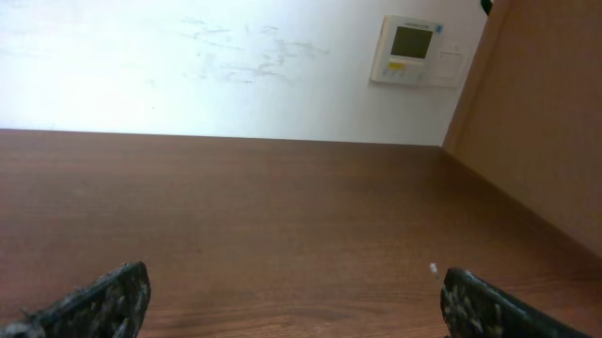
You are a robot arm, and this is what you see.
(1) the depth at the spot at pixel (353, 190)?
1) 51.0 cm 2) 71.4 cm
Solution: 1) 51.0 cm
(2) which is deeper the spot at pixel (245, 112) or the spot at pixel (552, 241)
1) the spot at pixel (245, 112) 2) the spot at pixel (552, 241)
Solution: 1) the spot at pixel (245, 112)
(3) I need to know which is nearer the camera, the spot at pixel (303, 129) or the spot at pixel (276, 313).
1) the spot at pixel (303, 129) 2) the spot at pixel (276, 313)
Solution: 2) the spot at pixel (276, 313)
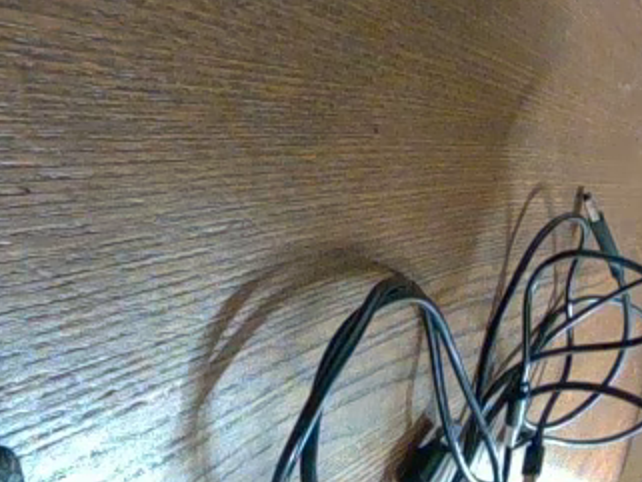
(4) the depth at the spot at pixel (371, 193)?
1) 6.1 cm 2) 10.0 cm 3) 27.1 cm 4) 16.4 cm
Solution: 4) 16.4 cm
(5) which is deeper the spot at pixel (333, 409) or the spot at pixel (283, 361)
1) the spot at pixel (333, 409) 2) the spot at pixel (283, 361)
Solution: 1) the spot at pixel (333, 409)
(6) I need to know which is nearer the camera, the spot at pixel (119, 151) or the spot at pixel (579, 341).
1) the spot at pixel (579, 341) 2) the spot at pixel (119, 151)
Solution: 2) the spot at pixel (119, 151)
